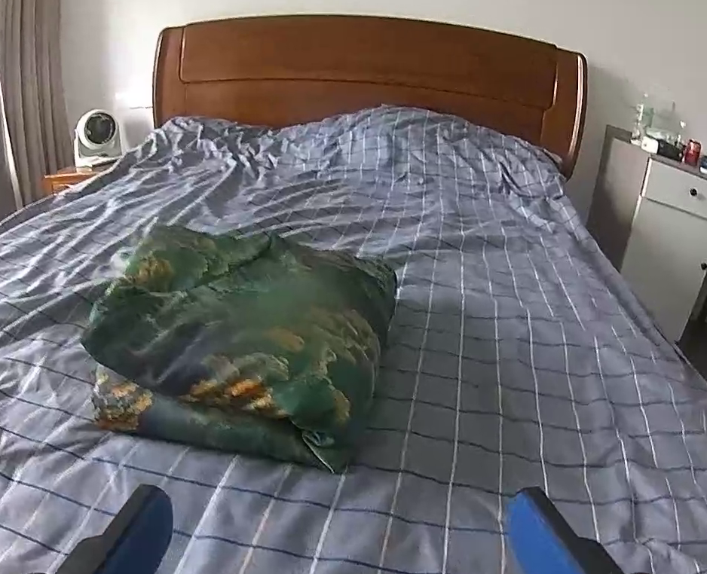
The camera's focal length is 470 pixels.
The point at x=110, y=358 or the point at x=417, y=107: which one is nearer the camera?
the point at x=110, y=358
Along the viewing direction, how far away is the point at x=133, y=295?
0.40 m
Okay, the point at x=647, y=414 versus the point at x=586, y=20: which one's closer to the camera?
the point at x=647, y=414
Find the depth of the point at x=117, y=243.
0.84 m
